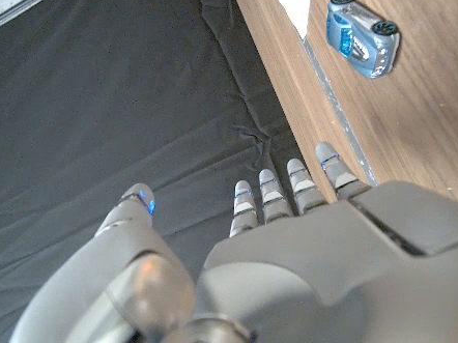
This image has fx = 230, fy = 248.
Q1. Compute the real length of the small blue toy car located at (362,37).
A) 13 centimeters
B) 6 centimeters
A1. B)

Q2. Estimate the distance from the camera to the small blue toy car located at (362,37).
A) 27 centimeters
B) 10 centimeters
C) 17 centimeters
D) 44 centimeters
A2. C)

